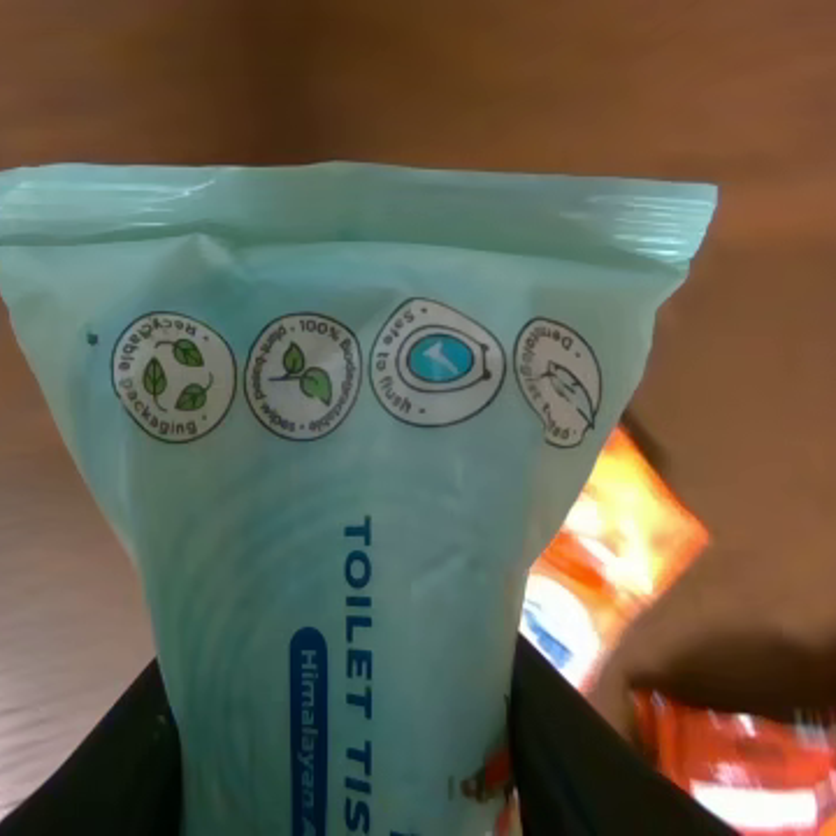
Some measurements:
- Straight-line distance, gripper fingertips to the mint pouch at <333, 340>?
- 5 centimeters
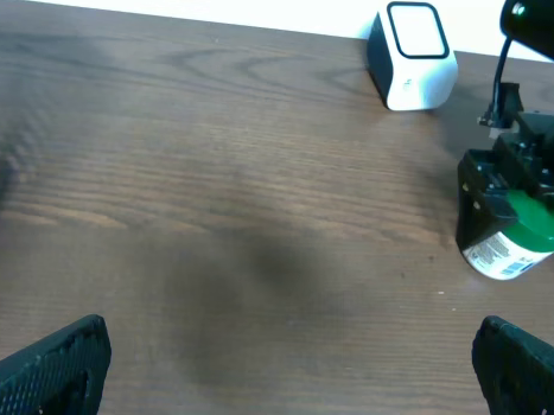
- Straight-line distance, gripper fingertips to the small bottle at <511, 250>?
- 30 centimeters
